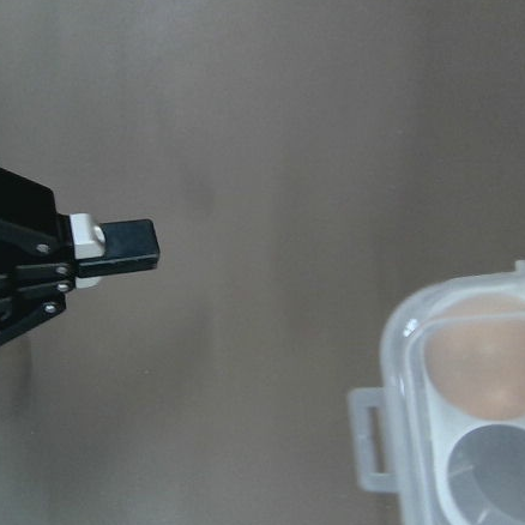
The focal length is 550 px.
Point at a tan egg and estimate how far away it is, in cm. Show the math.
Position in the image: (494, 367)
Opposite edges: (467, 413), (523, 301)
Size in pixels = sqrt((523 - 467)^2 + (413 - 301)^2) = 125 px
Real size ≈ 4.5 cm
Distance from the camera = focal length * real size / size in pixels = 550 * 4.5 / 125 = 19.8 cm
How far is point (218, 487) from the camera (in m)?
0.326
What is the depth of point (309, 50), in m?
0.276
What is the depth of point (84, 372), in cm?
41.8
